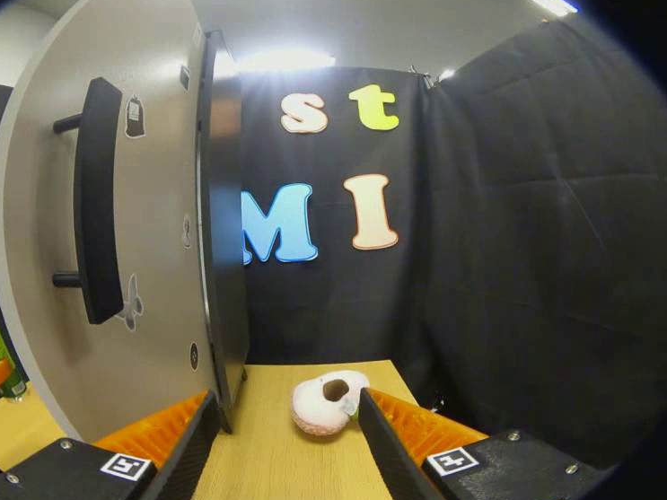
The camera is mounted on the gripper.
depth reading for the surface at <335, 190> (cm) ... 98.8
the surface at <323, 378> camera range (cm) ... 58.6
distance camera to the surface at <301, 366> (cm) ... 77.4
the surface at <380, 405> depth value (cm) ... 12.5
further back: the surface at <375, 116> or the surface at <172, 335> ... surface at <375, 116>
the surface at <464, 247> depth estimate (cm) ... 85.1
